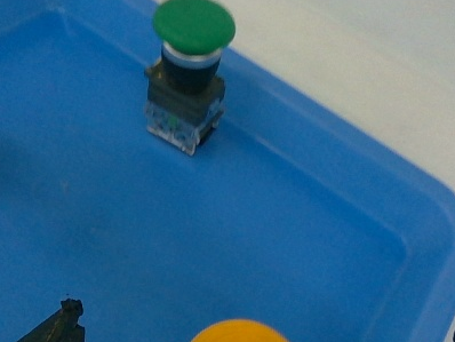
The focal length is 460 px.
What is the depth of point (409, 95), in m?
0.335
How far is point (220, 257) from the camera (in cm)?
23.5
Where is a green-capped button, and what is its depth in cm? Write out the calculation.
Position in the image: (194, 25)
Edge pixels: (153, 25), (233, 25)
Span in pixels = 233 − 153 = 80 px
Real span ≈ 3.7 cm
Depth = focal length × real span / span in pixels = 460 × 3.7 / 80 = 21.3 cm
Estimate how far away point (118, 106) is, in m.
0.275
